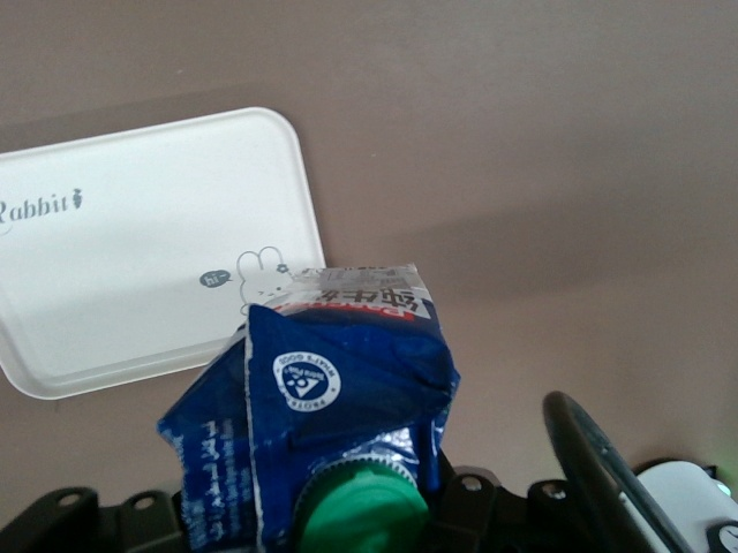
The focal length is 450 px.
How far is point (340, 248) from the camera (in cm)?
42.5
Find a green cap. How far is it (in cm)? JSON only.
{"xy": [360, 507], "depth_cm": 9.7}
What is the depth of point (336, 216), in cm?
41.5
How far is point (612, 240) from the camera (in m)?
0.468
